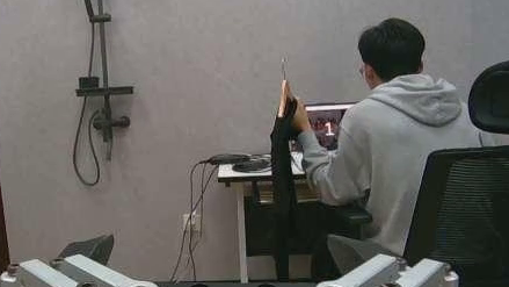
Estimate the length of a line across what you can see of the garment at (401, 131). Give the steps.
Actual size ≈ 44.5 cm
Opposite edges: (344, 202), (443, 81)
Size in the image = √((443 − 344)² + (202 − 81)²) = 156 px
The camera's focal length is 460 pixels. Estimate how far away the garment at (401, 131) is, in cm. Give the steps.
Depth = focal length × actual size ÷ size in the image = 460 × 44.5 ÷ 156 = 131.2 cm
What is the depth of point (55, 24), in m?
2.33
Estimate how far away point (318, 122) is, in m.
2.05
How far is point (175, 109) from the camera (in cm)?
233.2
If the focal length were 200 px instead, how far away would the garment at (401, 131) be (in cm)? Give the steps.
Depth = focal length × actual size ÷ size in the image = 200 × 44.5 ÷ 156 = 57.1 cm
